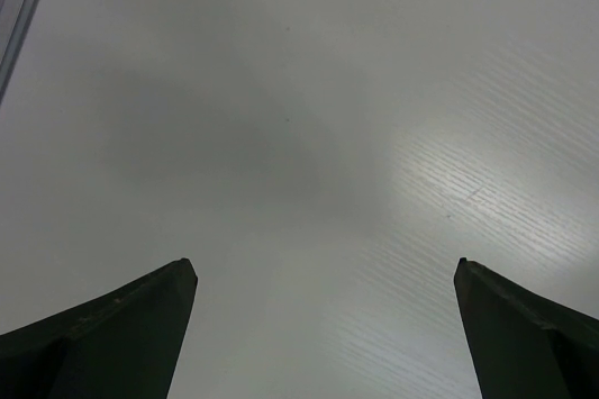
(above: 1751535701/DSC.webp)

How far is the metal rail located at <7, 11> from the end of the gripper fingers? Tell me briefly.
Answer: 0.263 m in a straight line.
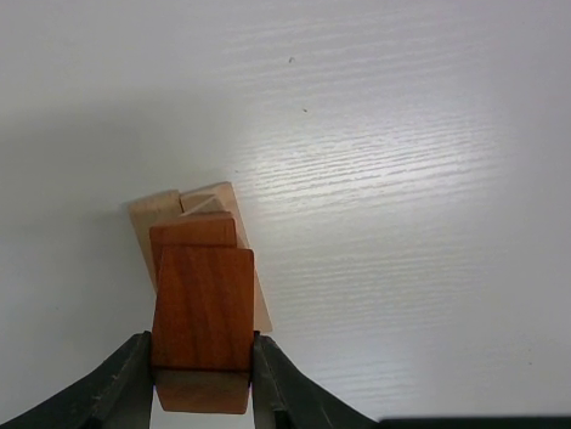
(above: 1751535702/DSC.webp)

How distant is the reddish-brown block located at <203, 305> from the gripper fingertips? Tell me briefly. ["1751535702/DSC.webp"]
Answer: About 0.014 m straight-line.
